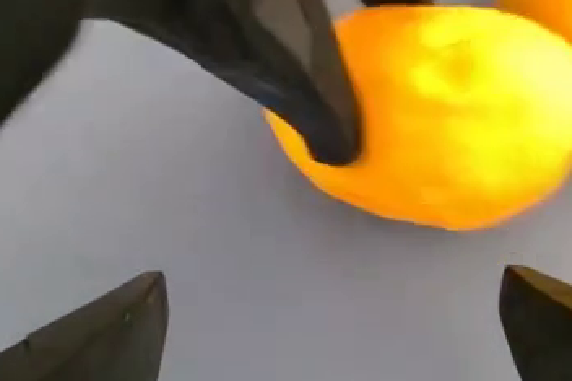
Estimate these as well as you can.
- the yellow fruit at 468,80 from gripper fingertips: 5.5 centimeters
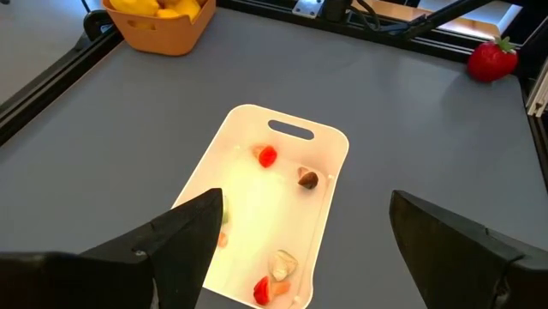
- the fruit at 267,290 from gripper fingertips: 18.6 centimeters
